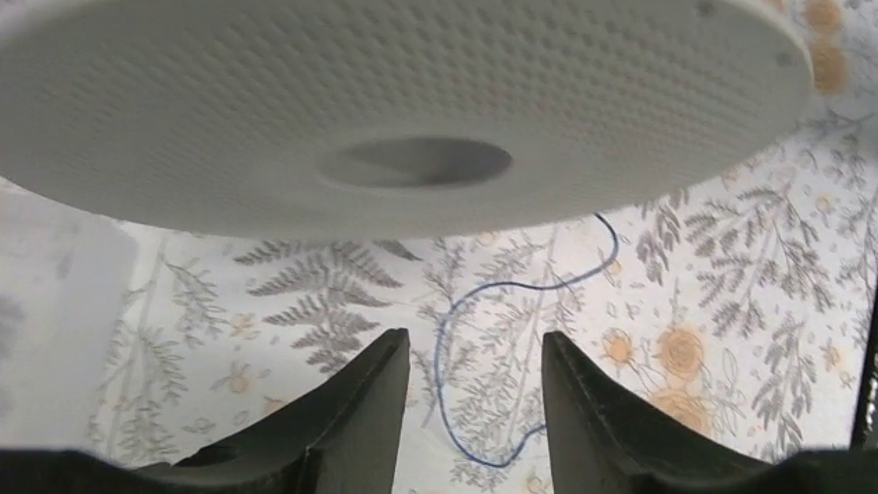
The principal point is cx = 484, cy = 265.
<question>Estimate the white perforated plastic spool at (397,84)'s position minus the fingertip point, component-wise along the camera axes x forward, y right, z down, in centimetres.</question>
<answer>-4.4, -1.3, -5.1</answer>
